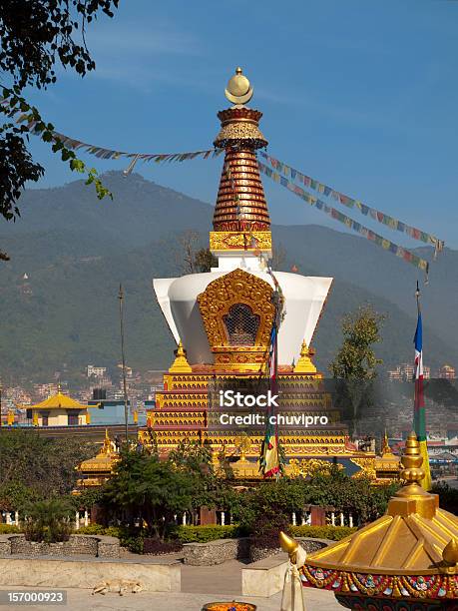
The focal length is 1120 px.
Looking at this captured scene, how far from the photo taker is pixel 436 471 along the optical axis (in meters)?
74.1

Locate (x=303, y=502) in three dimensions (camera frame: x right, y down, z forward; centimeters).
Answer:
(149, 392, 2238)

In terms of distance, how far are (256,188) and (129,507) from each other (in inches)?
663

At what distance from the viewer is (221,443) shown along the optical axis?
99.0 ft

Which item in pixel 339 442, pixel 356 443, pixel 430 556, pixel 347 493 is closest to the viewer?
pixel 430 556

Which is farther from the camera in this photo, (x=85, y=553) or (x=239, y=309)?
(x=239, y=309)

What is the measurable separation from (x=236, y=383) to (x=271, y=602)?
14403 millimetres

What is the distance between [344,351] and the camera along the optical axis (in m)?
46.2

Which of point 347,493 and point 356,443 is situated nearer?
point 347,493

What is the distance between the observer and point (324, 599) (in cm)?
1734

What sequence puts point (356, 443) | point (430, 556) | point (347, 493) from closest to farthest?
point (430, 556) < point (347, 493) < point (356, 443)

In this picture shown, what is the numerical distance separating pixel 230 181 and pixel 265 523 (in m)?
17.4

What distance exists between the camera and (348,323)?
47875 millimetres

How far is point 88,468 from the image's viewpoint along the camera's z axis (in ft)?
85.7

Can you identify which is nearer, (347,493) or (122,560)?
(122,560)

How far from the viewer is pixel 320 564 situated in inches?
320

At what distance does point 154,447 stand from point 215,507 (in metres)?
5.89

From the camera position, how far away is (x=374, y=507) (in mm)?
22344

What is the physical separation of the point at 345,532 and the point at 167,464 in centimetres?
373

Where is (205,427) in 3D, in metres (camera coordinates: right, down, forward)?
(-0.65, 3.32, 30.55)

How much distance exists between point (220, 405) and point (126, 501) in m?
9.47

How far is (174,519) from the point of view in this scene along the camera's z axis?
22.6 metres

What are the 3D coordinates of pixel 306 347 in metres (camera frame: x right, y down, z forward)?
(2.28, 1.24, 32.88)
